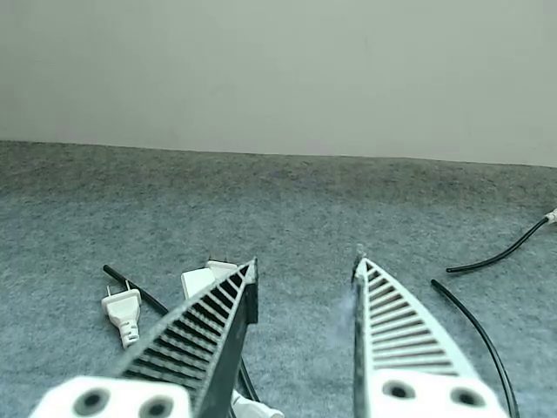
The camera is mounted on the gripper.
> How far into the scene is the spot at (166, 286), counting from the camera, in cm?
Approximately 28.1 cm.
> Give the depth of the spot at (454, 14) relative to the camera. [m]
The camera is 0.384 m from the spot at (454, 14).
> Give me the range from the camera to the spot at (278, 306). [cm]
About 27.3 cm from the camera.
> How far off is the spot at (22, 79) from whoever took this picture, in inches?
About 16.3 in from the camera.
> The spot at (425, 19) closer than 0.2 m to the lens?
No.
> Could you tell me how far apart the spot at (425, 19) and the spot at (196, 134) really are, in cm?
Approximately 26.9 cm.
